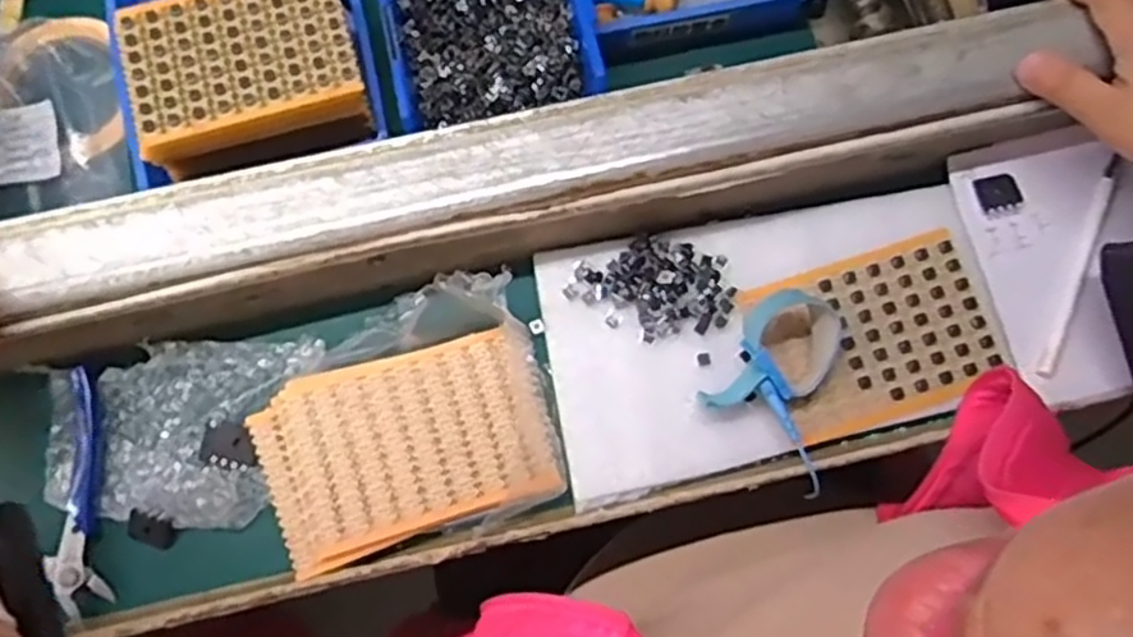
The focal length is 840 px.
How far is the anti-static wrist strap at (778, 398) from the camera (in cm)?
42.1
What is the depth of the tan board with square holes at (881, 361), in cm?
43.9
